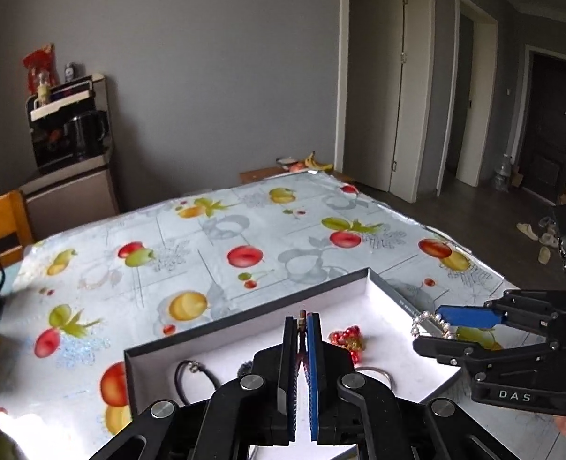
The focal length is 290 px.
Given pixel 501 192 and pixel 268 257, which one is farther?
pixel 501 192

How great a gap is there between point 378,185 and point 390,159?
26.8 centimetres

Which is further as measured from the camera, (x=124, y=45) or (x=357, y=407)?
(x=124, y=45)

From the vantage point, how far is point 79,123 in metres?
0.917

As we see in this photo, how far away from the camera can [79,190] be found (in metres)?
0.868

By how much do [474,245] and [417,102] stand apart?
120.9 cm

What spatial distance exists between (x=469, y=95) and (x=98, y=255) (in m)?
3.497

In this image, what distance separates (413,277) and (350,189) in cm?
32.7

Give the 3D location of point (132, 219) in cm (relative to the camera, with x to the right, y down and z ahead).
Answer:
(-32.7, -2.9, 56.5)

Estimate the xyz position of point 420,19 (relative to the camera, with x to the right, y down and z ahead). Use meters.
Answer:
(1.015, -1.680, 1.624)

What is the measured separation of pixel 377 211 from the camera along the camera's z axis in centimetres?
55.9

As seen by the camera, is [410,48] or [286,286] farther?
[410,48]

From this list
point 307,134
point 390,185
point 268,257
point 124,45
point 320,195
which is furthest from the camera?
point 390,185

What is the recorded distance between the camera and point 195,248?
0.460m

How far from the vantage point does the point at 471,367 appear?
0.449 feet

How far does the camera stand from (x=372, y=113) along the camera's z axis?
7.078ft

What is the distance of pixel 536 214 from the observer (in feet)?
7.305

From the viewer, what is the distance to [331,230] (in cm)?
49.7

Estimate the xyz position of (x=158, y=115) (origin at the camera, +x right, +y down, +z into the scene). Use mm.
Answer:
(-596, -553, 1217)

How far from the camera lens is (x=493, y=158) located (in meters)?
2.750

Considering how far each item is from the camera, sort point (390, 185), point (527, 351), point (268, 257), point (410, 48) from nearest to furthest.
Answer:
point (527, 351) < point (268, 257) < point (410, 48) < point (390, 185)

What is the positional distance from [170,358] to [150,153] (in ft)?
4.135
